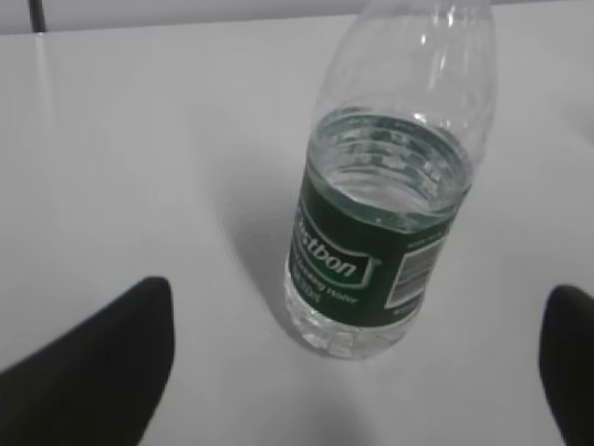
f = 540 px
Ignoring left-right and up-down, how far ahead of the fingers along the gripper's axis is the bottle?
[A] 6 cm
[B] 2 cm
[C] 4 cm
=> A
Determine whether the gripper is lined up with the bottle to a tolerance of 1.7 cm.
[A] No
[B] Yes
=> A
